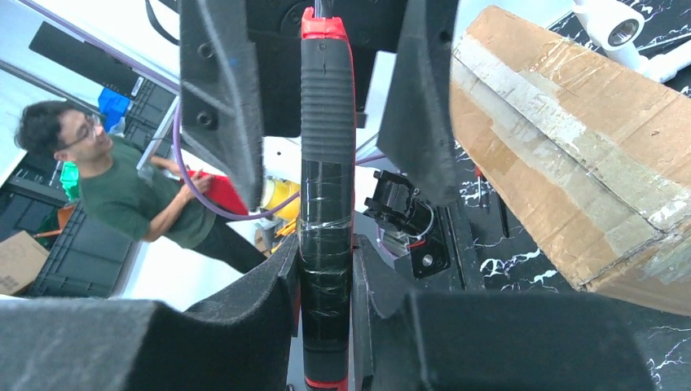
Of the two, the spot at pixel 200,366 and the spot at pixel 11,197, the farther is the spot at pixel 11,197.
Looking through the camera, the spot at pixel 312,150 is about 0.110 m away.
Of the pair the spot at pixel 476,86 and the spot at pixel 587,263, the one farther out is the spot at pixel 476,86.
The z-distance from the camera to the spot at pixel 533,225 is 0.282 m.
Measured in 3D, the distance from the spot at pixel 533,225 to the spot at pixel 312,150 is 0.238 m.
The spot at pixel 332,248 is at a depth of 0.113 m.
